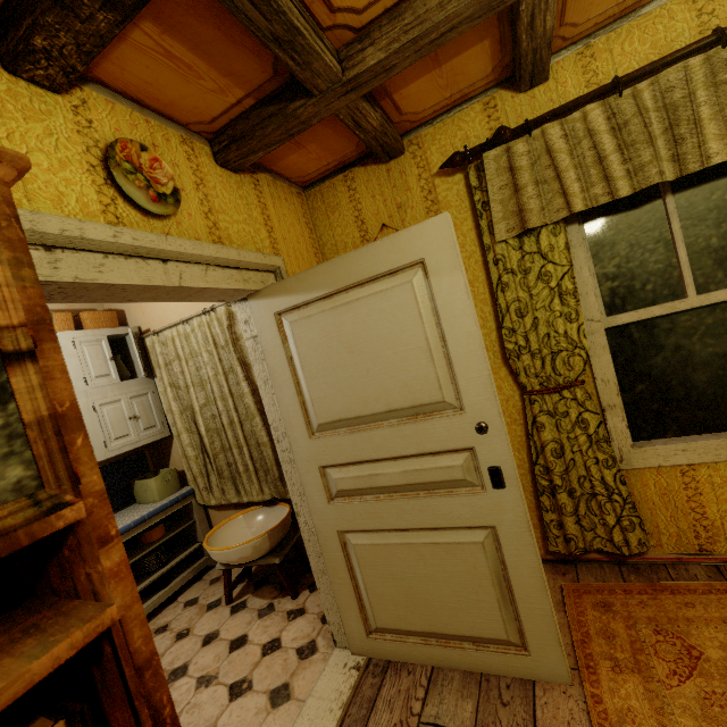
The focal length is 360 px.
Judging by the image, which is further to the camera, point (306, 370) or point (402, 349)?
point (306, 370)

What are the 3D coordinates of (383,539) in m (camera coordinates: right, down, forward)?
(0.10, 0.90, 1.86)

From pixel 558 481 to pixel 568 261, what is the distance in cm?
126

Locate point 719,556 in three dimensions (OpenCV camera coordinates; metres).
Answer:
(1.96, 1.06, 2.00)

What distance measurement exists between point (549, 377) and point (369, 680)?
191 cm

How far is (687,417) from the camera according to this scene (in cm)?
204

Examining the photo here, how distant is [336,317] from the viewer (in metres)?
1.76

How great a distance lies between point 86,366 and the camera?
3.10 m

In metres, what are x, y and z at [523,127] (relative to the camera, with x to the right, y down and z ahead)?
(0.85, -1.26, 1.94)

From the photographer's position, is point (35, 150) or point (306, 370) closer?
point (35, 150)

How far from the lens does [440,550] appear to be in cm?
173

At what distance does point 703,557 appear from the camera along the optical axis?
6.67ft

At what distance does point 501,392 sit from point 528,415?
21 cm

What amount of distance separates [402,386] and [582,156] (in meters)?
1.49

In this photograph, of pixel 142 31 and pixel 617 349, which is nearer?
pixel 142 31

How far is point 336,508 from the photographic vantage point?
76.2 inches

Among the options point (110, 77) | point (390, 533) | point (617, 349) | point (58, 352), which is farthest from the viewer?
point (617, 349)

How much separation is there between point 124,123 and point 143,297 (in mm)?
695

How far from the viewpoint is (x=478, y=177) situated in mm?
2084

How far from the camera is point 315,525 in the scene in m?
2.01

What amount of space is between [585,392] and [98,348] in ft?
12.4

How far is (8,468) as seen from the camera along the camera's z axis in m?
0.59

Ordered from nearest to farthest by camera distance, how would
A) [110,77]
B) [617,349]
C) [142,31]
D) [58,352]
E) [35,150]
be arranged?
[58,352] < [35,150] < [142,31] < [110,77] < [617,349]
